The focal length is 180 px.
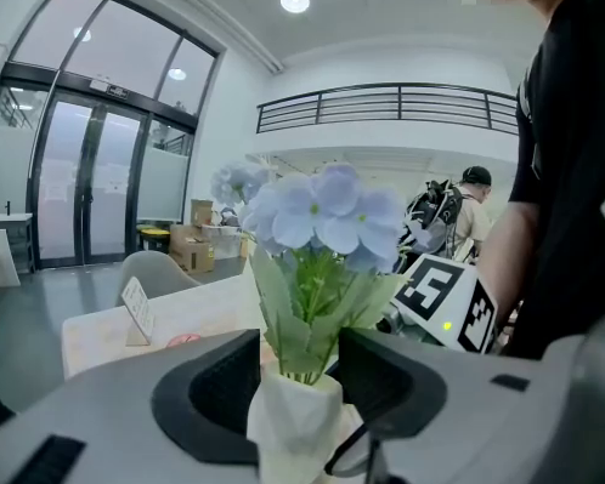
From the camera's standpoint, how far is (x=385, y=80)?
100.76 inches

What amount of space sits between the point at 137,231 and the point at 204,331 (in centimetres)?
335.3

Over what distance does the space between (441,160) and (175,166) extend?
4838 millimetres

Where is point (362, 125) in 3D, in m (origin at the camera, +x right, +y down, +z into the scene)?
(1.018, -1.964, 2.688)

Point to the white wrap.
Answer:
(292, 423)

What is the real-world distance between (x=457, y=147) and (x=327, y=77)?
2952 millimetres

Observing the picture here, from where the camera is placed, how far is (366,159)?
12.052 feet

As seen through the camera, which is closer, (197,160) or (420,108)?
(420,108)

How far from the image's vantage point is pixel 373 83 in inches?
104.31

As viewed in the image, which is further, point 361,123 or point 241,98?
point 241,98

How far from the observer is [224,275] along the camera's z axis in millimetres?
2823

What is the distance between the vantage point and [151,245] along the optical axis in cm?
247.8

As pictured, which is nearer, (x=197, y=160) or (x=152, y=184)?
(x=152, y=184)

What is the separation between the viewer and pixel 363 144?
271.1 cm

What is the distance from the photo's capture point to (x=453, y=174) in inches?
118.91

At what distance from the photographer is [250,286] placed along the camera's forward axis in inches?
14.32

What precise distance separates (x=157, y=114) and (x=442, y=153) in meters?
4.73

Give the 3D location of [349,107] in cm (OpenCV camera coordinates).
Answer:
(88.7, -253.7, 291.7)
